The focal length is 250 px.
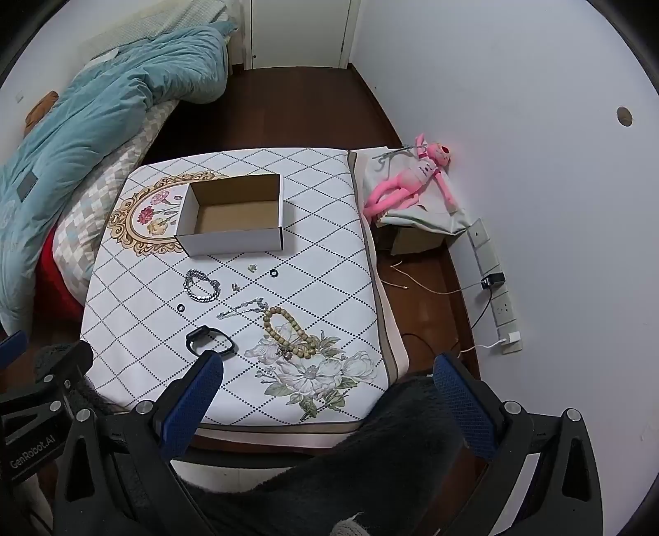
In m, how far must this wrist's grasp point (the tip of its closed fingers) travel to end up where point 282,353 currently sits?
0.25

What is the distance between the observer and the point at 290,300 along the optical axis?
1.297 ft

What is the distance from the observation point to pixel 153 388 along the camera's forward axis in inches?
12.09

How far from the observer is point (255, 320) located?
37.6cm

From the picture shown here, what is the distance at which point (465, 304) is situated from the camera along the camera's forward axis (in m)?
0.82

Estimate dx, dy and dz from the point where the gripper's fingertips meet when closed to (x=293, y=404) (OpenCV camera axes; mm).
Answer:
(-50, 141, 203)

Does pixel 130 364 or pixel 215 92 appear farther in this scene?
pixel 215 92

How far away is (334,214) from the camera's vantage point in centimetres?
46.9

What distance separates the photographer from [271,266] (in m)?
0.41

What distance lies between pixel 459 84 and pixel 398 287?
798 mm

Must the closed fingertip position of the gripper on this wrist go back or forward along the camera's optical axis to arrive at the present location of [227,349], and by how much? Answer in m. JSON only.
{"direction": "forward", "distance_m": 0.215}

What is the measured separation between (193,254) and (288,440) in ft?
1.13

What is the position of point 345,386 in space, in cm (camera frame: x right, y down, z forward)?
(2.6, 15.8, 35.3)

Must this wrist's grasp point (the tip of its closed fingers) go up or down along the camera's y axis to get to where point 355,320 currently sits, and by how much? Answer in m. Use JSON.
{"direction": "down", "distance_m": 0.026}

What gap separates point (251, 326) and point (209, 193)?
10.37 inches

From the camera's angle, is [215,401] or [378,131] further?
[378,131]

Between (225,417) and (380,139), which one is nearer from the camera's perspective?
(225,417)

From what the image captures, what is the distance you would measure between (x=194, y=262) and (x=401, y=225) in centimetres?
61.1

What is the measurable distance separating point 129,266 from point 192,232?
15.0cm

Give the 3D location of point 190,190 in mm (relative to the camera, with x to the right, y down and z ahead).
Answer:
(-247, -161, 389)

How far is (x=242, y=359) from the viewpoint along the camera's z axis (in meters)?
0.35

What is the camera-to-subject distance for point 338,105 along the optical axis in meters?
1.38

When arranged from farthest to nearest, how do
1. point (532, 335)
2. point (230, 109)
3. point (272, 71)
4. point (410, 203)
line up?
point (272, 71) > point (230, 109) > point (410, 203) > point (532, 335)

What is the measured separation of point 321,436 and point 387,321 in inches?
8.73

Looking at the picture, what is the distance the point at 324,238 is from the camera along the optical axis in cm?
44.6

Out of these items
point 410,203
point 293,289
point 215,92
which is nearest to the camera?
point 293,289

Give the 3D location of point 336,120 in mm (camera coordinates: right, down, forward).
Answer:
(52, -953, 1302)
